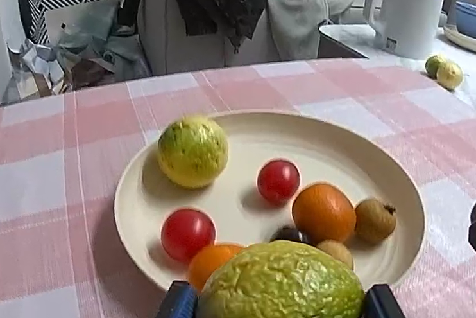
Q: To keep a tool well away from the brown fruit seen at (374, 218), on which side of the yellow-green fruit seen at (192, 149) should it wait, right or left in the image?
A: Left.
Q: Which edge of the photo, right or left, is the brown fruit seen at (374, 218) farther from?
A: Left.
